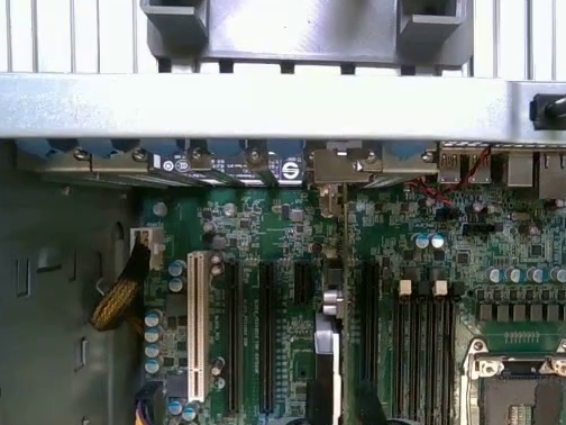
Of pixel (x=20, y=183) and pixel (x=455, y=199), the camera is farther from pixel (x=455, y=199).
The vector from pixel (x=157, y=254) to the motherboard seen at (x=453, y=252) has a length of 17.5 cm.
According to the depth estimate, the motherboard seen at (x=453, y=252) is 26.4 cm from the camera.
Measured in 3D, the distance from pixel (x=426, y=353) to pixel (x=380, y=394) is 3.7 cm.
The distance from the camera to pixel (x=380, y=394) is 26.3 cm.
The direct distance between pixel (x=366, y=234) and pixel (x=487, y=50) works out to 14.9 cm.
